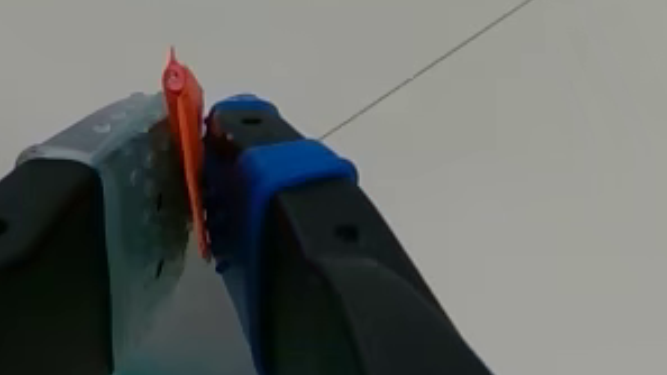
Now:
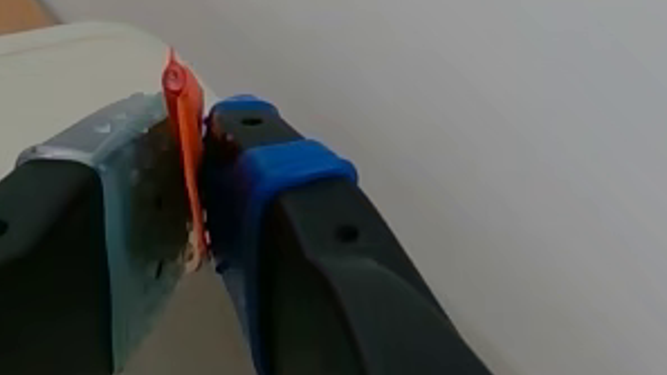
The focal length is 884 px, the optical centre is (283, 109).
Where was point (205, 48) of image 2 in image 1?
out of view
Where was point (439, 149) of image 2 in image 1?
out of view
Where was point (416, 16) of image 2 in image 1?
out of view
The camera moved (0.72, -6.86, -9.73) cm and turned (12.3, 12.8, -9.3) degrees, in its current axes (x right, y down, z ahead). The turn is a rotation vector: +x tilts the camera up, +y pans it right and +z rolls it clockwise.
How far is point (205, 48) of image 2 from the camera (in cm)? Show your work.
Same point in image 1: out of view, so can't triangulate
Estimated depth ~ 82.4 cm
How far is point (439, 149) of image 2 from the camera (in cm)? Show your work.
Same point in image 1: out of view, so can't triangulate
Estimated depth ~ 67.5 cm
